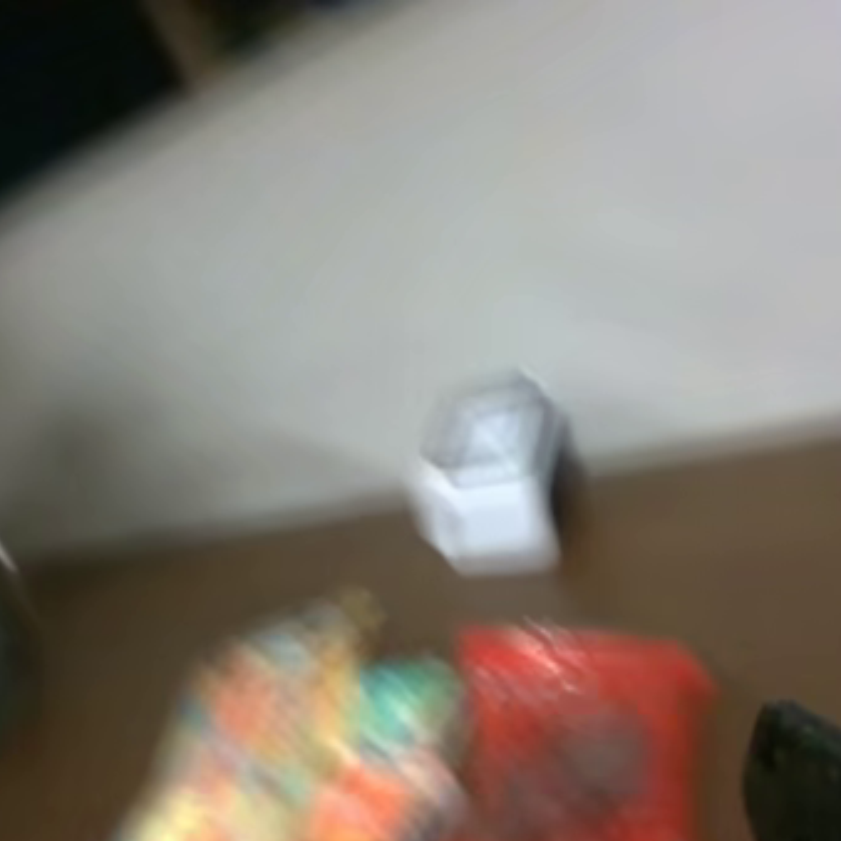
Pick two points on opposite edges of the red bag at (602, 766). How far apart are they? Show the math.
True size ≈ 9.4 cm
Endpoints: (471, 758), (691, 773)
Size in pixels = sqrt((691 - 471)^2 + (773 - 758)^2) = 221 px
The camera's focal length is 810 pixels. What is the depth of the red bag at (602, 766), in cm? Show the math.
Distance = focal length * true size / size in pixels = 810 * 9.4 / 221 = 34.5 cm
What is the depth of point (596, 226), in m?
0.582
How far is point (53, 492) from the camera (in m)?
1.017
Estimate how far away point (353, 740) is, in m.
0.401
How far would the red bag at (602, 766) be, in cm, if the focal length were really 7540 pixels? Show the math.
Distance = focal length * true size / size in pixels = 7540 * 9.4 / 221 = 320.7 cm
